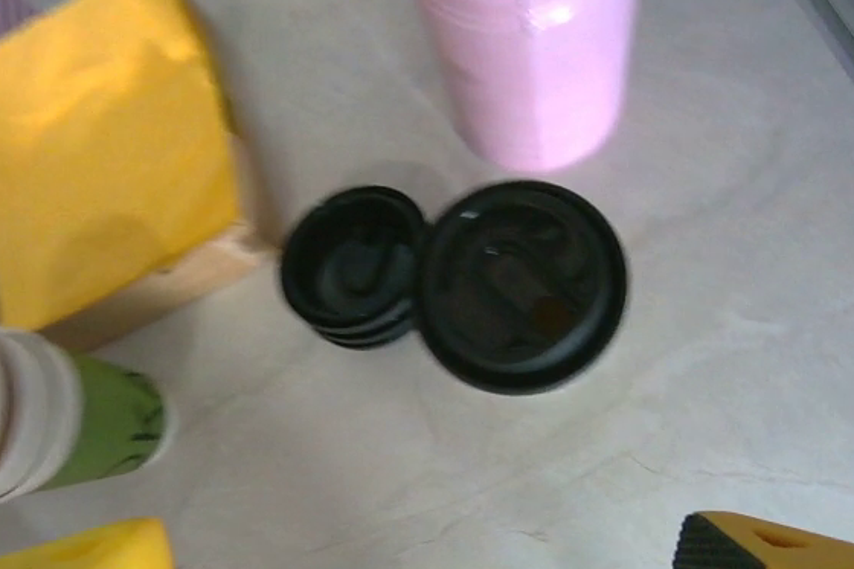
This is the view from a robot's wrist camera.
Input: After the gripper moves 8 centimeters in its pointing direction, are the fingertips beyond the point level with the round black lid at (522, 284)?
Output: No
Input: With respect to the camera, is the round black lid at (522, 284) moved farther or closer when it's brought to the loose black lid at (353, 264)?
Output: farther
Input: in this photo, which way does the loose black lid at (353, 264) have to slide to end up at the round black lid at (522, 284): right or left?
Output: right
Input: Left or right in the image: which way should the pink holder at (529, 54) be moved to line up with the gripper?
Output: left
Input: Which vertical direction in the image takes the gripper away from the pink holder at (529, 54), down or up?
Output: down
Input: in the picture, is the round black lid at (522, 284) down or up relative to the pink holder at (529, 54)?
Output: down
